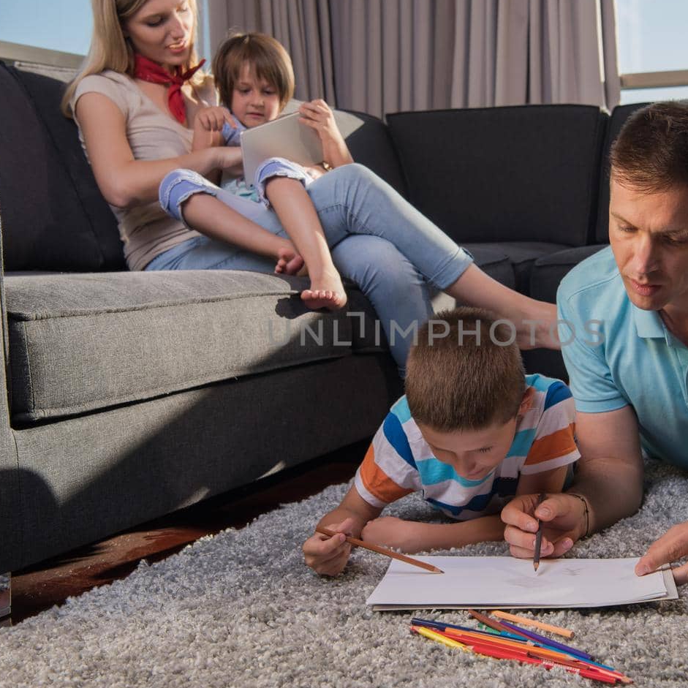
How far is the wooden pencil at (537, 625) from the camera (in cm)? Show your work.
Edges: (490, 611), (573, 635)
Real size parallel to the image plane ≈ 8.9 cm
Size in the image = √((573 − 490)² + (635 − 611)²) = 86 px
Focal length ≈ 950 px
Distance from the camera = focal length × real size ÷ size in the image = 950 × 8.9 ÷ 86 = 98.3 cm
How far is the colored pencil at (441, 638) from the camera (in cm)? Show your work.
Edges: (410, 627), (472, 651)
Real size parallel to the image plane ≈ 6.7 cm
Size in the image = √((472 − 410)² + (651 − 627)²) = 66 px
Distance from the camera = focal length × real size ÷ size in the image = 950 × 6.7 ÷ 66 = 96.4 cm
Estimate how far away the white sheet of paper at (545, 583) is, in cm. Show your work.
Edges: (378, 583), (674, 581)
Real size parallel to the image plane ≈ 32.9 cm
Size in the image = √((674 − 378)² + (583 − 581)²) = 296 px
Distance from the camera = focal length × real size ÷ size in the image = 950 × 32.9 ÷ 296 = 105.6 cm
